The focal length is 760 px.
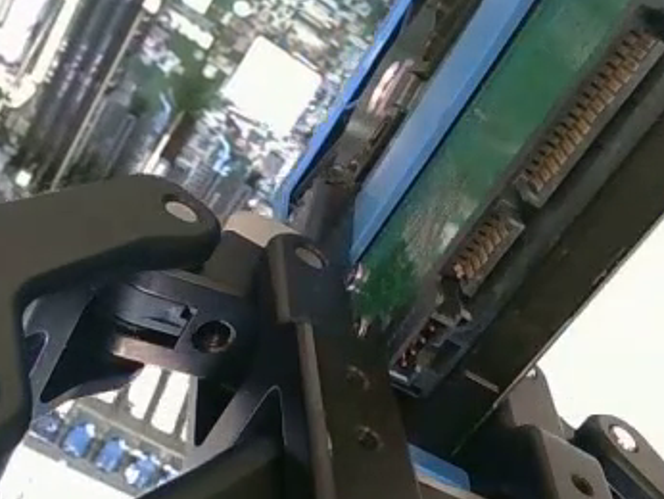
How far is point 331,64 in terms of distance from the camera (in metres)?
0.470

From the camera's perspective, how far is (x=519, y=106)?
4.28 inches

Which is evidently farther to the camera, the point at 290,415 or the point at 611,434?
the point at 611,434

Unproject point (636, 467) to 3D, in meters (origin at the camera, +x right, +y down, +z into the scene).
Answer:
(0.045, 0.032, 0.110)

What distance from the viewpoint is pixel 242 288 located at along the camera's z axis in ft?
0.362

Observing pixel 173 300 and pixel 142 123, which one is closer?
pixel 173 300

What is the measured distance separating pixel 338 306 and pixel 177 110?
0.403 m

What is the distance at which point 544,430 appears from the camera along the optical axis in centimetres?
10.4

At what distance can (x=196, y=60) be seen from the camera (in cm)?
47.2

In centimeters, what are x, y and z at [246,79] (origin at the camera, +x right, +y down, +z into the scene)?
(-5.2, -10.4, 47.2)

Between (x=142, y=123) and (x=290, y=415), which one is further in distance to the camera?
(x=142, y=123)

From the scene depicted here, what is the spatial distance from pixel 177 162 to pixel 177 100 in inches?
1.61

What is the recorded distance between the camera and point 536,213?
0.104 metres

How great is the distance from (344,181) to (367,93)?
0.033 m

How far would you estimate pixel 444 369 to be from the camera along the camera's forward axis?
11.3cm

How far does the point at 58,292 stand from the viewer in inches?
3.69

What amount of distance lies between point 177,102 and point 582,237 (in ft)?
1.353

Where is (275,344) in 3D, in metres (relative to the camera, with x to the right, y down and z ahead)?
(-0.007, 0.012, 0.098)

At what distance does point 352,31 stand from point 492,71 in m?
0.355

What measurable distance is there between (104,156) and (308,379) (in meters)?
0.443

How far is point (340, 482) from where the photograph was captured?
0.075 m

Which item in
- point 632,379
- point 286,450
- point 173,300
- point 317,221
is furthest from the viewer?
point 632,379

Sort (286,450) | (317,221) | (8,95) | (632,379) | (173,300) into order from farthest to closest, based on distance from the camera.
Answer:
(632,379) > (8,95) > (317,221) > (173,300) > (286,450)
